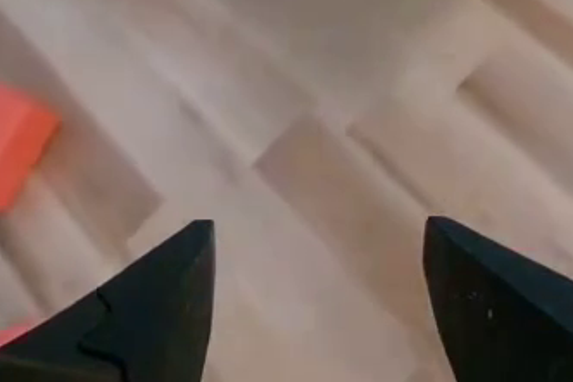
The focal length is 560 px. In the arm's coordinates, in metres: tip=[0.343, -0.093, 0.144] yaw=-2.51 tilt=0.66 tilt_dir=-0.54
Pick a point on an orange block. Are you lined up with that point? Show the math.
Orange block: at (11, 125)
Where the gripper would land if lowered straight down: (396, 263)
Offset right in the picture ≈ -0.184 m
Offset up in the picture ≈ 0.067 m
Picture right, in the arm's axes = (cos(yaw), sin(yaw)) = (cos(-2.51), sin(-2.51)) = (-0.807, -0.590)
Picture up, in the arm's axes = (-sin(yaw), cos(yaw)) = (0.590, -0.807)
Move = offset right × picture right + offset up × picture up = -0.184 × (-0.807, -0.590) + 0.067 × (0.590, -0.807) = (0.188, 0.054) m
Target = tip + move = (0.343, -0.093) + (0.188, 0.054) = (0.531, -0.039) m
Length of the move = √(0.188² + 0.054²) = 0.196 m
Lined up (within 0.02 m)? 0.196 ≥ 0.02, so no
